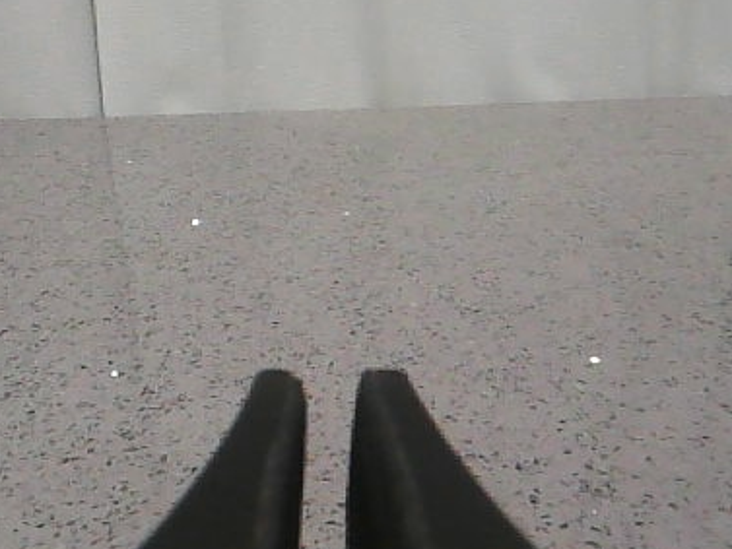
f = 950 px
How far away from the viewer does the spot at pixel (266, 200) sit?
19.0 in
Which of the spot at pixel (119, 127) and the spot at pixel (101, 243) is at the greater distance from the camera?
the spot at pixel (119, 127)
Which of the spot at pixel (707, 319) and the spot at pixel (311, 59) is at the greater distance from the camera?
the spot at pixel (311, 59)
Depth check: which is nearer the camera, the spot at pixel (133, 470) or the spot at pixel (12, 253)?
the spot at pixel (133, 470)
